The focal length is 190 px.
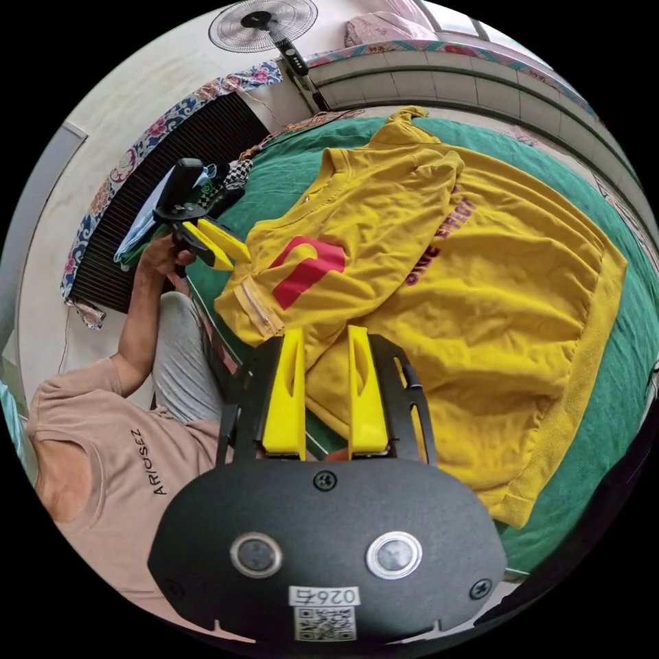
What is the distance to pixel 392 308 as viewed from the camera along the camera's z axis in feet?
0.789

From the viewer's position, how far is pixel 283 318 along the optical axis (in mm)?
280

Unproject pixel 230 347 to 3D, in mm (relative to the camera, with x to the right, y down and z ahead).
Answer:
(-189, 21, 334)

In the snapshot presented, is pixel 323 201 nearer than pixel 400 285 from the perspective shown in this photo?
No

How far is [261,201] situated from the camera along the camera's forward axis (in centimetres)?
48.2

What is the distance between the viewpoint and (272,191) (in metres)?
0.472

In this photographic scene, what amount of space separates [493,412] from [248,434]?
0.772 ft

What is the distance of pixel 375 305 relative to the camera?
0.773 ft

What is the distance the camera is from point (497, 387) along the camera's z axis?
15.9 centimetres

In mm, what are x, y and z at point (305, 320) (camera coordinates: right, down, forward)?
(-37, -22, 265)

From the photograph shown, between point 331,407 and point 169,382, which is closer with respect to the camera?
point 331,407

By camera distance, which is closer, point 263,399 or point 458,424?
point 263,399

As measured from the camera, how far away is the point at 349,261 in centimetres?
27.3

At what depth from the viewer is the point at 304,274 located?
0.887 feet

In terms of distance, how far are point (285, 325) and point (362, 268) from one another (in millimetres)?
137

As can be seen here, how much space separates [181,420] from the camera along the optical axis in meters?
0.362

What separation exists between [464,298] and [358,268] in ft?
0.481

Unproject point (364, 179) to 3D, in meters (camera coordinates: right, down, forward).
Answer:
(0.063, -0.303, 0.300)

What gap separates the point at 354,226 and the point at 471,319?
0.748ft

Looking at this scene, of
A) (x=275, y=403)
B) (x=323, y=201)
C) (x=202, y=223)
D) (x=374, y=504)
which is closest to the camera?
(x=374, y=504)

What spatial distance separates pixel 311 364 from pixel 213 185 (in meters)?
0.751

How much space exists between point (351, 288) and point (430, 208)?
18.9 centimetres

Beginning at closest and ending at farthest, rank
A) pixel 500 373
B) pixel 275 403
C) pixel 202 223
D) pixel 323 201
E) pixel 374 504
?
pixel 374 504
pixel 275 403
pixel 500 373
pixel 202 223
pixel 323 201
